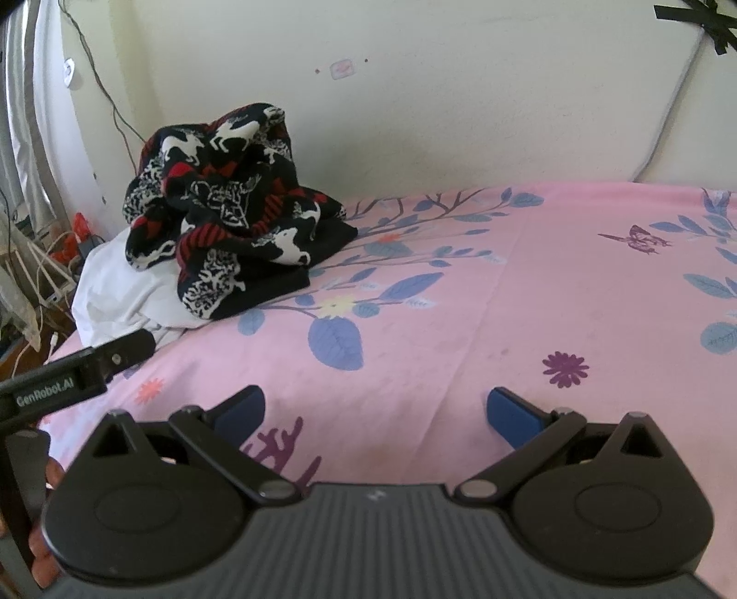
The range offset of the surface at (389, 282) beyond the surface at (505, 419) is 0.170 metres.
Of the two, the surface at (486, 317) and the surface at (584, 124), the one nearest the camera is the surface at (486, 317).
The range from the camera to the surface at (184, 91) is 0.493 metres.
The depth of the surface at (108, 259) is 0.330 metres.
